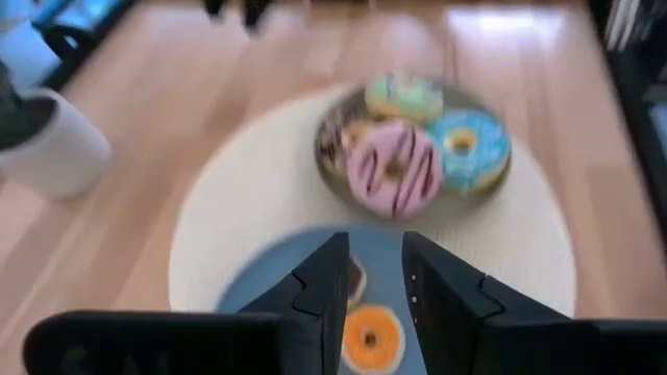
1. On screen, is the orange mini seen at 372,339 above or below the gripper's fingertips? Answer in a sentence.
The orange mini seen at 372,339 appears below the gripper's fingertips in the camera image.
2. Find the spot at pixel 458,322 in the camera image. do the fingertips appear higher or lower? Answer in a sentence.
The fingertips are higher in the camera image.
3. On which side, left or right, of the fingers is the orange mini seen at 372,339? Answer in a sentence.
The lateral correction needed for the orange mini seen at 372,339 is to the right.
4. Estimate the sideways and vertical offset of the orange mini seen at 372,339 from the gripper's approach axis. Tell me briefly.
Move the gripper 16mm right and 132mm down.
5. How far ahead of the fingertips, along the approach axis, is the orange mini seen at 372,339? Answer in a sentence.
The gripper's remaining advance to be level with the orange mini seen at 372,339 is 100mm.
